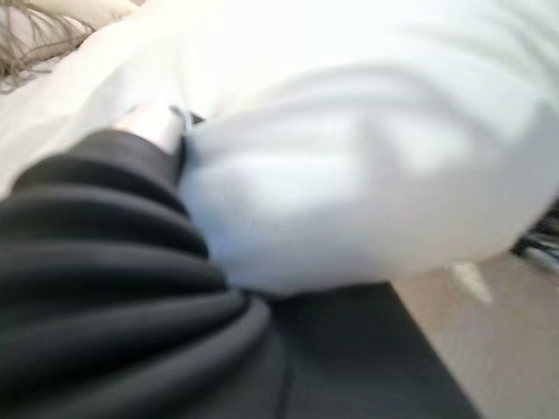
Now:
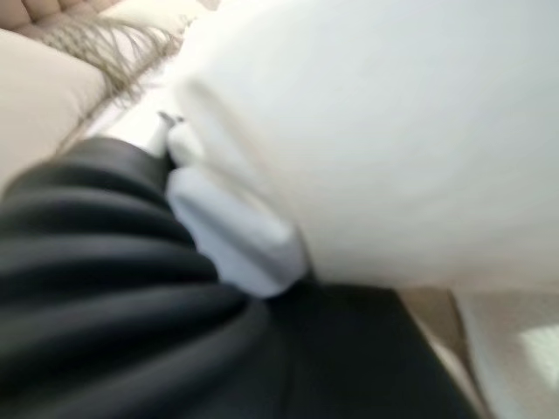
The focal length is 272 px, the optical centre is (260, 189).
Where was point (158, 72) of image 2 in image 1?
[66, 64]
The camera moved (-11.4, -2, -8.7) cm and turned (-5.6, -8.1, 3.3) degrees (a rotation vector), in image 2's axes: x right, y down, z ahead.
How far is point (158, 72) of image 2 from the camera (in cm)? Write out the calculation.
In image 1: (66, 64)
Lens distortion: too large to triangulate
Estimated depth ≈ 89.6 cm
